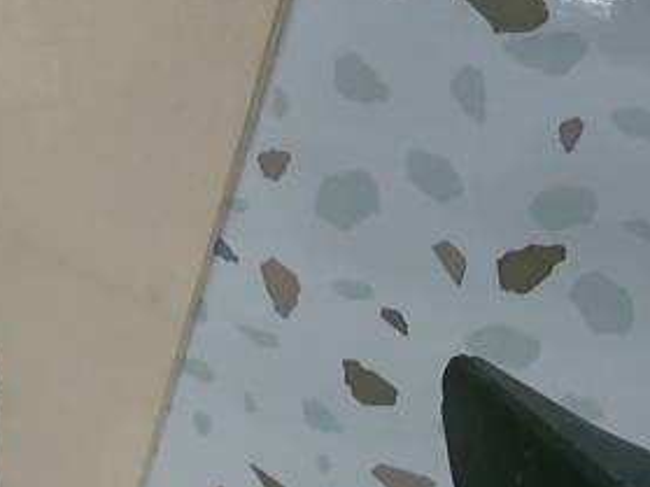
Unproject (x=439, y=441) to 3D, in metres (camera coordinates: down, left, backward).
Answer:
(0.061, -0.034, -0.284)

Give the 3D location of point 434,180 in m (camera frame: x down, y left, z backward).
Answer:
(-0.016, -0.027, -0.235)

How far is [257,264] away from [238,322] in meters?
0.026

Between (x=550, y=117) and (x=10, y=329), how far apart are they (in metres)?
0.218

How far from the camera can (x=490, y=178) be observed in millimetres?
229

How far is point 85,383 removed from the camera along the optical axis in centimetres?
33.6

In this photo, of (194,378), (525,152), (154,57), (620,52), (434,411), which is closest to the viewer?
(620,52)

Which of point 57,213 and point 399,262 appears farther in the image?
point 57,213

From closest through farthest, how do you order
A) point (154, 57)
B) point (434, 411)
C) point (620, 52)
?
point (620, 52) < point (154, 57) < point (434, 411)

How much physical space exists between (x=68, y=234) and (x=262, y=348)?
74 millimetres

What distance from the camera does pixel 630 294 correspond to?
23.2 cm

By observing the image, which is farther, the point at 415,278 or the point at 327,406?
the point at 327,406

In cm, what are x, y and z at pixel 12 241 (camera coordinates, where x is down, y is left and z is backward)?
(-0.1, 10.8, -30.9)

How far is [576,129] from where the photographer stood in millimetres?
214

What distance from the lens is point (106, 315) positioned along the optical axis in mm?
311

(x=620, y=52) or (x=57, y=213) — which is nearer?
(x=620, y=52)

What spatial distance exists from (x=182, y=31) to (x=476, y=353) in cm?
11.9

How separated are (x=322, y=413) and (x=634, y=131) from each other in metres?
0.137

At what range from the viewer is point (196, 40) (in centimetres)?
23.8

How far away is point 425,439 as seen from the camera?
285 millimetres

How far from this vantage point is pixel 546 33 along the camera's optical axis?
0.205 metres

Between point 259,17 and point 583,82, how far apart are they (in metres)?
0.078

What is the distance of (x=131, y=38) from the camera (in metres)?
0.245
